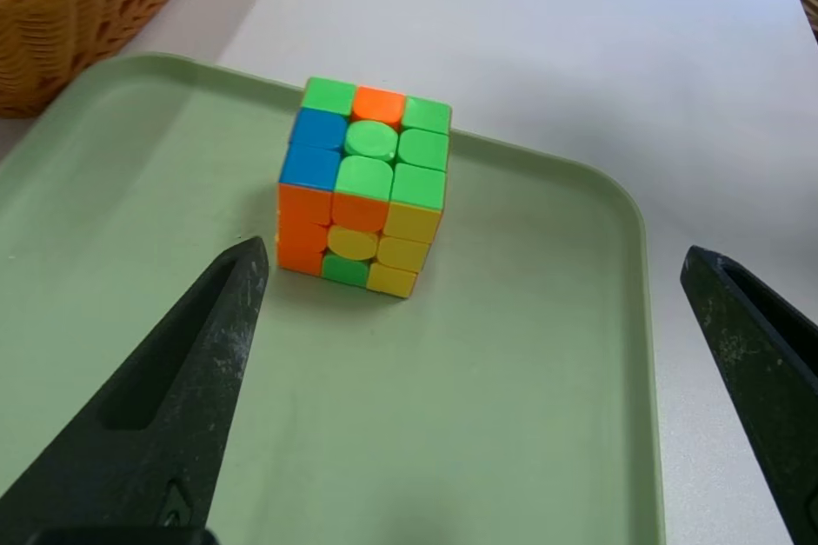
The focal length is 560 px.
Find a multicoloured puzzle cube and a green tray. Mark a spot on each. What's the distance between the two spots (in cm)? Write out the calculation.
Multicoloured puzzle cube: pixel (363, 171), depth ≈ 19.0 cm
Green tray: pixel (441, 448), depth ≈ 20.1 cm
Gap in the image plane ≈ 10.0 cm
Depth gap = 20.1 - 19.0 = 1.1 cm
Distance = √(gap in the image plane² + depth gap²) = √(10.0² + 1.1²) = 10.1 cm
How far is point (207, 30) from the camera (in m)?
0.304
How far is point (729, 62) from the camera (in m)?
0.388
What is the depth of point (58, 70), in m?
0.234
